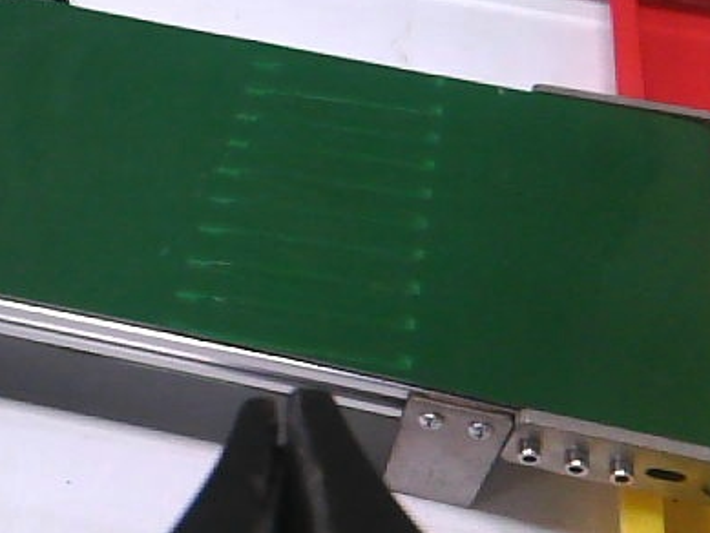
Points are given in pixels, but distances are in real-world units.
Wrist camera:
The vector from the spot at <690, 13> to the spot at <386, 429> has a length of 0.34 m.
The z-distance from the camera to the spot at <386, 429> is 0.30 m.
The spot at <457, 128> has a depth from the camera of 0.35 m.
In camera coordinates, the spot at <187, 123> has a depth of 0.34 m.
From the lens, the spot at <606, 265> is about 0.32 m away.
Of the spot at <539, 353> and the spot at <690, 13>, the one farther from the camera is the spot at <690, 13>.
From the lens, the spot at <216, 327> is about 0.29 m away.
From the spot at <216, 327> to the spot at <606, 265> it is 0.14 m.
